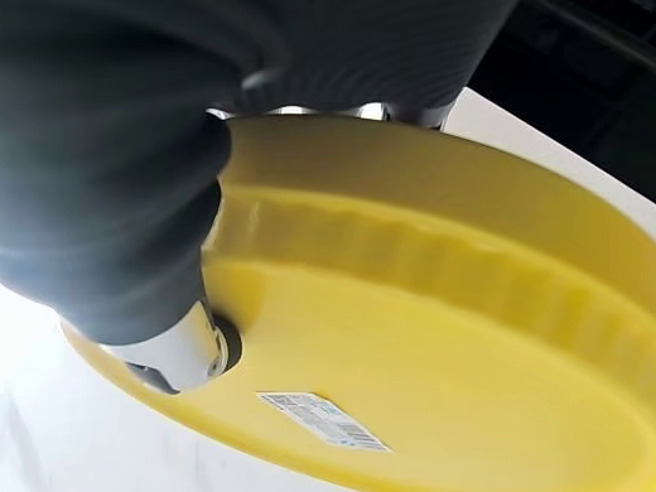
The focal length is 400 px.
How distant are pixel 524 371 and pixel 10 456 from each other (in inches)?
43.44

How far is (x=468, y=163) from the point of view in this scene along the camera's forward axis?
8.4 cm

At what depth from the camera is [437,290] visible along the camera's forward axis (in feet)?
0.246

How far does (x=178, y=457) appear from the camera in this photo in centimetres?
75.7

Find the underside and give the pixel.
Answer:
(445, 391)

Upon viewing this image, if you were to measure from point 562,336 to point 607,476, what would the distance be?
9.3cm

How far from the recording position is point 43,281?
0.051 meters

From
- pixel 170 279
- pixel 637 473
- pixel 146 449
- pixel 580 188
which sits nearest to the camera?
pixel 170 279

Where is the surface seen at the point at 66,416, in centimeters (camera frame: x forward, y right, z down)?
(78.7, -56.9, 37.2)

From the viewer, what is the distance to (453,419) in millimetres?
130

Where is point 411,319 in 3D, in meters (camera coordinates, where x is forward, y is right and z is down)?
(0.091, 0.019, 0.017)

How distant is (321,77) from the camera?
2.87 inches

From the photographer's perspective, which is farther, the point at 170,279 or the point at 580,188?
the point at 580,188

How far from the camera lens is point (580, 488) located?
14.9cm

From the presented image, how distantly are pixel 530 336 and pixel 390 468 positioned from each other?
0.467 ft

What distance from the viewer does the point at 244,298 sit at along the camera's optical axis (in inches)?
3.96

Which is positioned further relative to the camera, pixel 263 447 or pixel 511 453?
pixel 263 447
